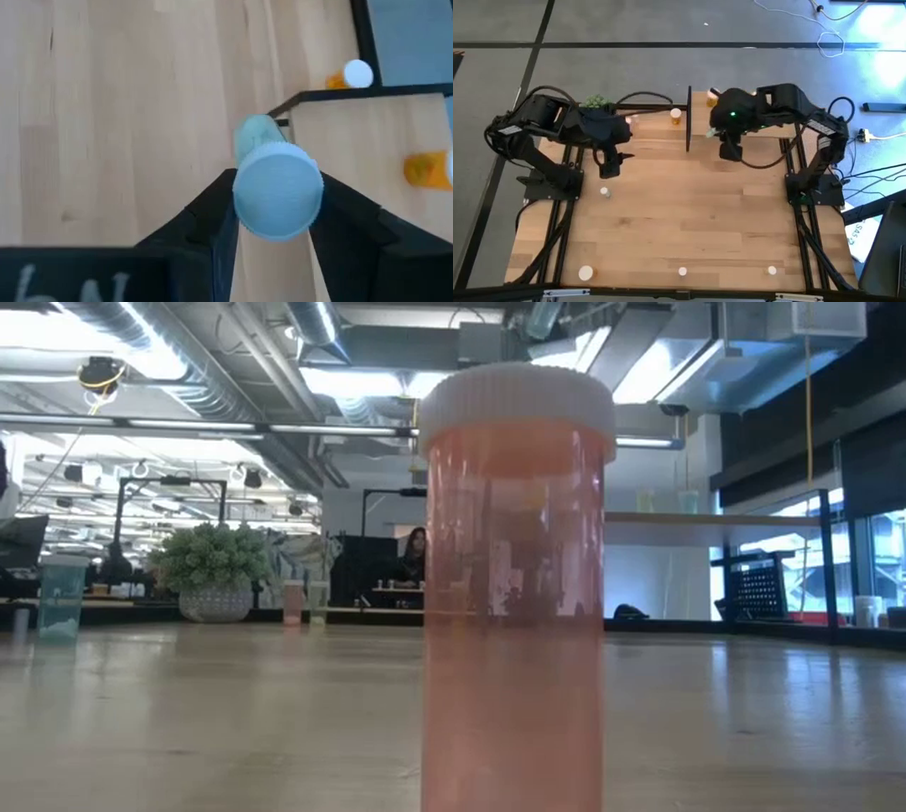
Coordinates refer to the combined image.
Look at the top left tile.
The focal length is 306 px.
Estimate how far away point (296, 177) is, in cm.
8.5
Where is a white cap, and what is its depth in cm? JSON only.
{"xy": [450, 169], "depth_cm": 28.6}
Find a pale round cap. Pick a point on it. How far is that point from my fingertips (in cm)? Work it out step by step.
Where the fingertips would meet: at (267, 185), depth ≈ 10.9 cm
Pale round cap: at (277, 192), depth ≈ 8.5 cm
Ahead = object depth - fingertip depth = 8.5 - 10.9 = -2.4 cm
Right of the fingertips ≈ 0.0 cm
Down from the fingertips ≈ -0.2 cm
Total distance = sqrt(ahead^2 + right^2 + down^2) = sqrt((-2.4)^2 + 0.0^2 + (-0.2)^2) = 2.4 cm
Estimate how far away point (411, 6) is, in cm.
157.0
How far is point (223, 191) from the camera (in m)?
0.084
